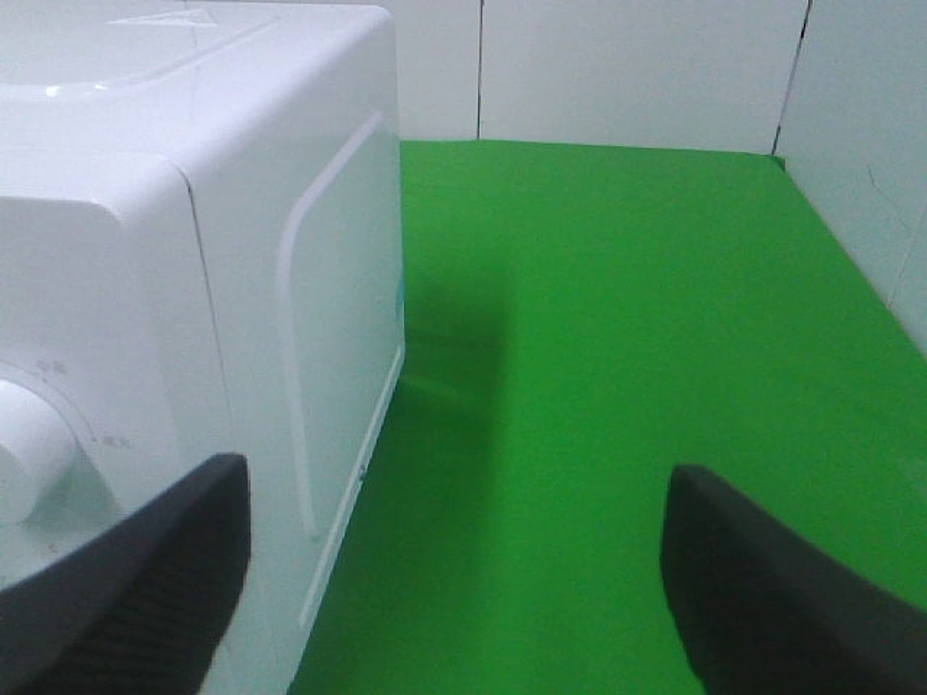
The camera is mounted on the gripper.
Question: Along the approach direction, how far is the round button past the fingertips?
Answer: Roughly 2.3 inches.

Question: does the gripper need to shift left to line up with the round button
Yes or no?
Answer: Yes.

